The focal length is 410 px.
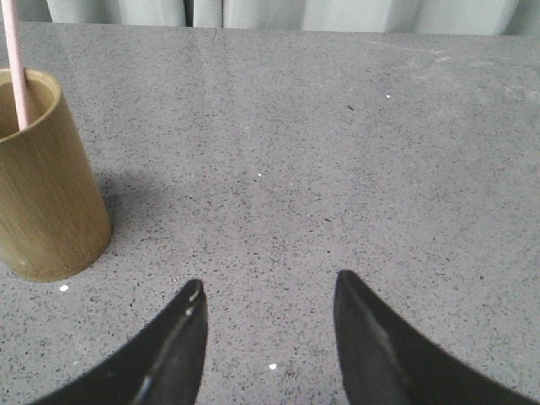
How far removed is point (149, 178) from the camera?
0.384 meters

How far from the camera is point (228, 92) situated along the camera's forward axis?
1.603ft

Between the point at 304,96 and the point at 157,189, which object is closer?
the point at 157,189

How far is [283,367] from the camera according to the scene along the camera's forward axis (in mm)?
270

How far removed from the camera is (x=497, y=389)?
2.44 inches

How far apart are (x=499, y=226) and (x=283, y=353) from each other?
8.65 inches

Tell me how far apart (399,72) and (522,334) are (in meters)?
0.347

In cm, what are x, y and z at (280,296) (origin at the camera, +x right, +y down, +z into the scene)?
(1.0, 7.6, 30.5)

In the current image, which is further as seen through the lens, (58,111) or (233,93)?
(233,93)

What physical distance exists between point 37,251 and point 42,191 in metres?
0.051

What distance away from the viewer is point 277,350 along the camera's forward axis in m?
0.278

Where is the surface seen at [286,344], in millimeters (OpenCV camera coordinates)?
(13, 102, 281)

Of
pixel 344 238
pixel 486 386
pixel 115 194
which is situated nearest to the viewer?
pixel 486 386

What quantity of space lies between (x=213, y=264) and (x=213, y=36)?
1.238 feet

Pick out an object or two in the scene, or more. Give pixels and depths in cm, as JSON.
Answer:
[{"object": "cylinder", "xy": [42, 180], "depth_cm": 24.4}]

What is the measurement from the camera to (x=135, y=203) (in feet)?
1.186

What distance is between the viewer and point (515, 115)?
476mm

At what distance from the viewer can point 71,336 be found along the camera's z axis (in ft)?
0.913
